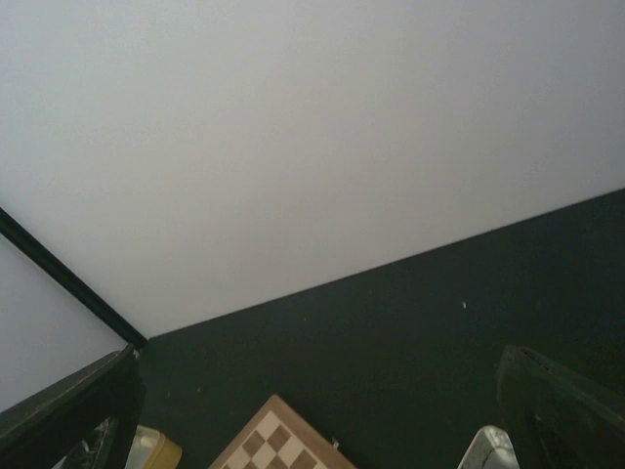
The surface at (50,229) appears at a camera distance of 86.2cm.
A string stretched from the surface at (262,329) to the surface at (194,350) would measure 18.4cm.
The vector from the surface at (50,229) to the surface at (585,36) has a length of 105.1cm.
The distance from the camera to the surface at (587,361) is 42.7cm.
